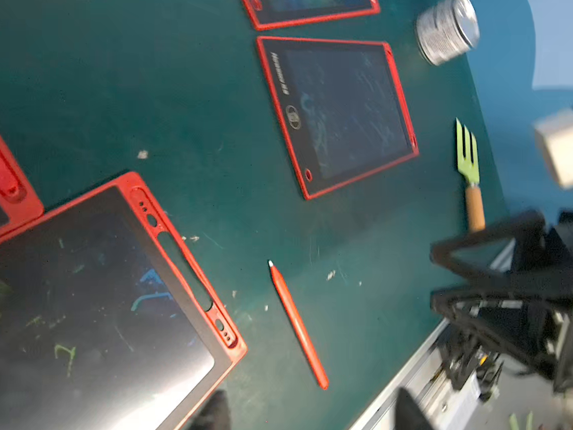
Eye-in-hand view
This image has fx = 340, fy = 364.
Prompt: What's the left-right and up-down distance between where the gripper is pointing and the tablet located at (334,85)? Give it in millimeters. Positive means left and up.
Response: (-26, 29)

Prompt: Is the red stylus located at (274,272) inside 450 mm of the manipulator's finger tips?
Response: Yep

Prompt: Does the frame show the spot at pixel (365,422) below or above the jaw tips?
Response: Below

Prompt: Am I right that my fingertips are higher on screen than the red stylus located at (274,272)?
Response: Nope

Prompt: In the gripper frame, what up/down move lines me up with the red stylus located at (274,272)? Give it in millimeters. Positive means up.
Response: -83

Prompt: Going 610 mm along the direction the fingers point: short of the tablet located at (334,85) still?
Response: Nope

